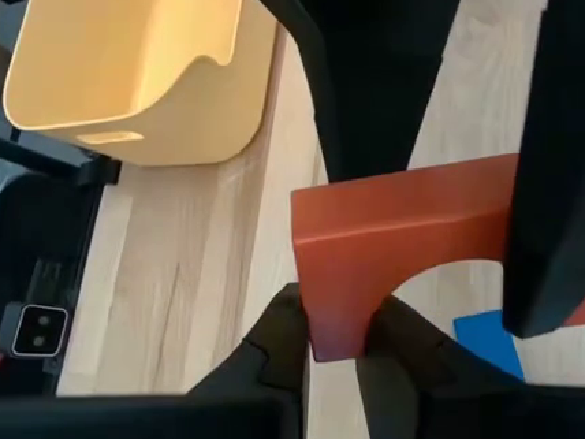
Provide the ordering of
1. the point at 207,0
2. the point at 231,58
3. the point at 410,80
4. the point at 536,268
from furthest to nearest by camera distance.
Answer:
1. the point at 207,0
2. the point at 231,58
3. the point at 410,80
4. the point at 536,268

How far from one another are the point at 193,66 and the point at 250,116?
0.299ft

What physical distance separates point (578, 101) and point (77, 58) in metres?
0.425

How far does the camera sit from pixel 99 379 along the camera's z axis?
38.0cm

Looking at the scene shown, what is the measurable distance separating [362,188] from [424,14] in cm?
6.0

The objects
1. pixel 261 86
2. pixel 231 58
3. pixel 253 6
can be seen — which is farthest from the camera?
pixel 261 86

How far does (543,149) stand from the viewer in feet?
0.211

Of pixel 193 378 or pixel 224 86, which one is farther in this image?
pixel 193 378

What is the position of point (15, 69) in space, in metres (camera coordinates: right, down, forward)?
(-0.219, -0.119, 0.343)

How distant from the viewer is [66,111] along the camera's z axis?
37.7cm

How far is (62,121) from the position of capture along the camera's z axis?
1.217 feet

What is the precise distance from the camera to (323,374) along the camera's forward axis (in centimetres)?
29.9

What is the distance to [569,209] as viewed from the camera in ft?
0.206

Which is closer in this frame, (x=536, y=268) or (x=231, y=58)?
(x=536, y=268)

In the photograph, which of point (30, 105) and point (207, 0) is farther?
point (207, 0)

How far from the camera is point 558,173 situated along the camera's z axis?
6.3cm

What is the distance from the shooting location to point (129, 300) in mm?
389

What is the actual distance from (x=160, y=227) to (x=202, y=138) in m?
0.106

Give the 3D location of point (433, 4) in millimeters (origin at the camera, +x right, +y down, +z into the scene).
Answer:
(38, -58, 120)

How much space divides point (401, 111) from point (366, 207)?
0.049 metres

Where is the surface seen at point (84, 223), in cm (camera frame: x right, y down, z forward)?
(-21.0, 0.4, 43.9)

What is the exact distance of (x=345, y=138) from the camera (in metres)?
0.117
